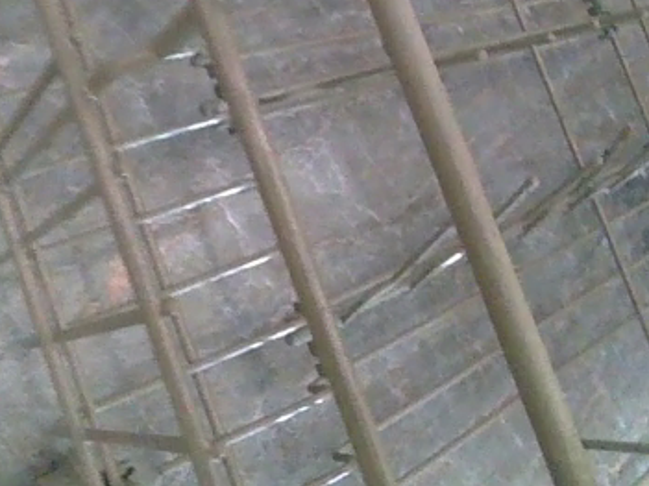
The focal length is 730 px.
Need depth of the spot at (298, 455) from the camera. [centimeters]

34 centimeters

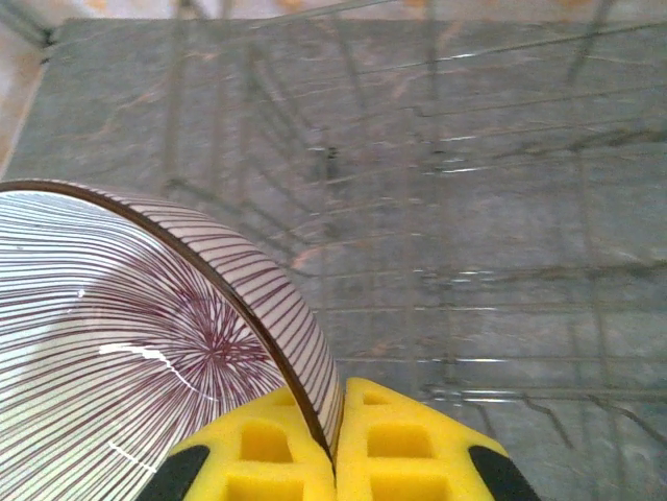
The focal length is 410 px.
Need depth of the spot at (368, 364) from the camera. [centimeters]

36 centimeters

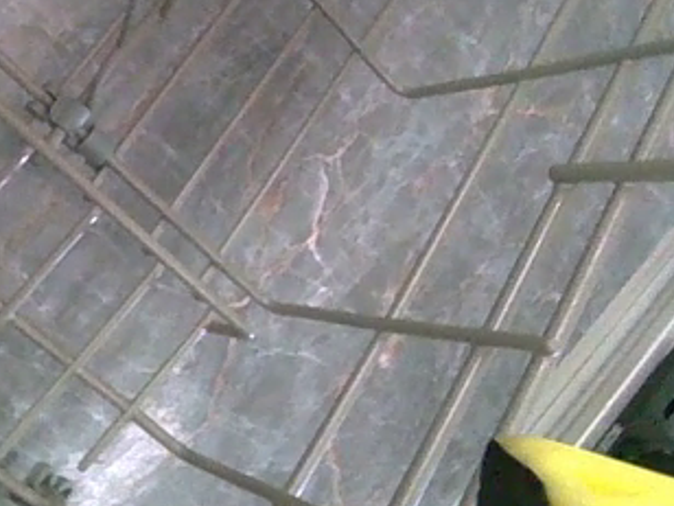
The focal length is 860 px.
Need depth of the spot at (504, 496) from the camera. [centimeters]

9 centimeters

